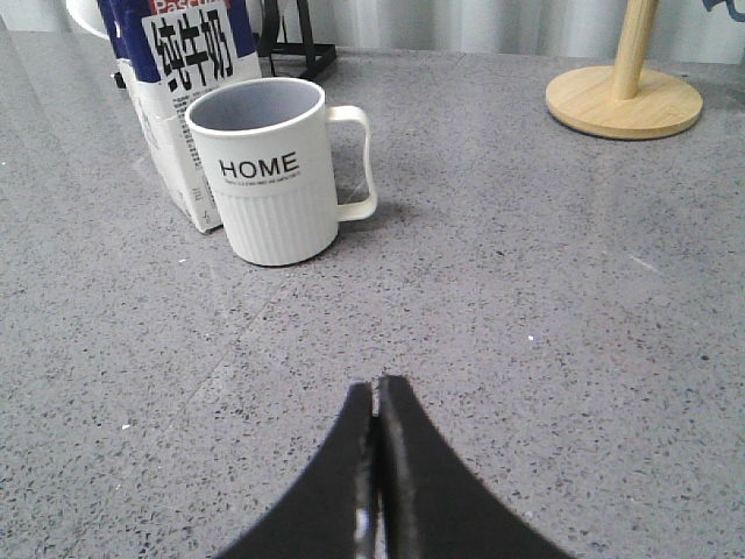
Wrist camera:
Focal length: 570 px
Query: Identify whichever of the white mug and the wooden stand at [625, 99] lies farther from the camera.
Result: That's the wooden stand.
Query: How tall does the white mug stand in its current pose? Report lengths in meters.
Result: It's 0.10 m tall.
